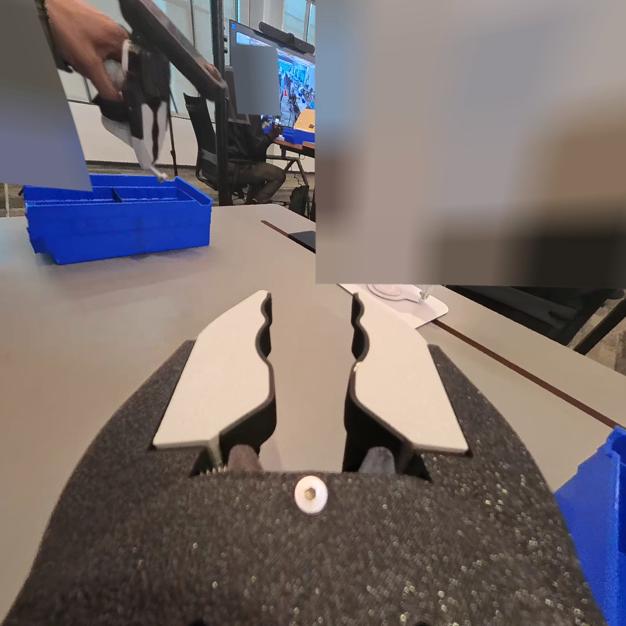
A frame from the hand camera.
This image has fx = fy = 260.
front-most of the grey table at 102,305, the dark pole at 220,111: the grey table
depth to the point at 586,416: 0.363 metres
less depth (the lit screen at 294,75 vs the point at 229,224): the point at 229,224
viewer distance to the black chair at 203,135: 2.279 metres
